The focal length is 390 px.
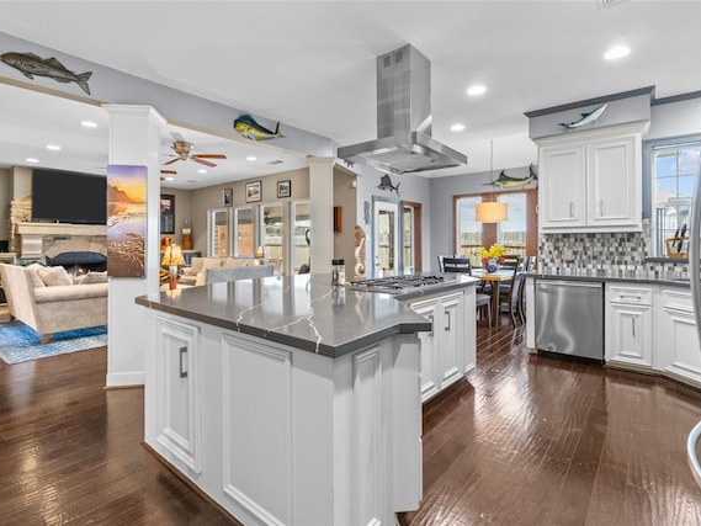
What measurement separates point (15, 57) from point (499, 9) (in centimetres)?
322

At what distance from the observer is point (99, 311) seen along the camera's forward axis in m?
4.64

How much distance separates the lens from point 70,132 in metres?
5.03

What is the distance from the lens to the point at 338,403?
3.98 feet

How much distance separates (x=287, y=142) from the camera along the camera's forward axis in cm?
470

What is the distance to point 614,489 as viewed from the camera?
1.86 m

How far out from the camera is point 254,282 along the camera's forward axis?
2.83m

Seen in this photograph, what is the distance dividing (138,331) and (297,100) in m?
2.64

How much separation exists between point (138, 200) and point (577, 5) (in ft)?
11.1

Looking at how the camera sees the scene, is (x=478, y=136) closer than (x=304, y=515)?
No

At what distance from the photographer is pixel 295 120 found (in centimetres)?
449

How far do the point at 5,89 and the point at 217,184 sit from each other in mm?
5615

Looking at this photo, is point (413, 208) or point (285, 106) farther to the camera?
point (413, 208)

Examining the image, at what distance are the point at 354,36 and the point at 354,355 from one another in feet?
7.78

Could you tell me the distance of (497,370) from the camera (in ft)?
11.8

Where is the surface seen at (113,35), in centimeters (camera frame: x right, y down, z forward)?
(-163, -157, 261)

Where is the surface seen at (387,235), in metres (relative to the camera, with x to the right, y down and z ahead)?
(0.69, -0.51, 7.41)

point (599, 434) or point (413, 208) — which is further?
point (413, 208)

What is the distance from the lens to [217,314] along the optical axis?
157 cm

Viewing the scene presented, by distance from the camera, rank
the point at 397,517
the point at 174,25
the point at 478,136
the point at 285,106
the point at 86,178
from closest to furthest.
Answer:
the point at 397,517, the point at 174,25, the point at 285,106, the point at 478,136, the point at 86,178

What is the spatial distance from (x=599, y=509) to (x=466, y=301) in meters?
1.64

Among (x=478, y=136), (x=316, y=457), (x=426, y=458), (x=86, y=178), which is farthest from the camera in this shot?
(x=86, y=178)

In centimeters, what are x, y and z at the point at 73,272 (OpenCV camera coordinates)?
(-565, 20, 767)
